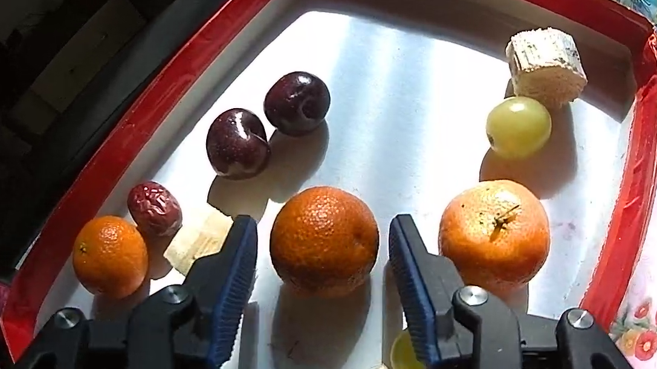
1. Counting items across the picture from one side, which side, right or left, should you count from for the mandarin near (324, 240) to be counted after the pale chunk?
right
2. Suppose the mandarin near (324, 240) is to be moved into the pale chunk's column of the photo. Is the needed shift toward the left?
no
3. From the camera's viewpoint, on which side of the grape near (519, 126) is the red date not located: right or left?
right
4. If you counted objects on each side of the photo's vertical midline, which side's count, left or right, would include the red date?
left
5. Imagine wiping the image blank with a sideways stroke beginning at the left border. Does the red-rimmed tray near (181, 91) vanish ahead of the centre point?
yes
6. If the red-rimmed tray near (181, 91) gets towed away from the middle of the image, which side goes last, right or left?
right
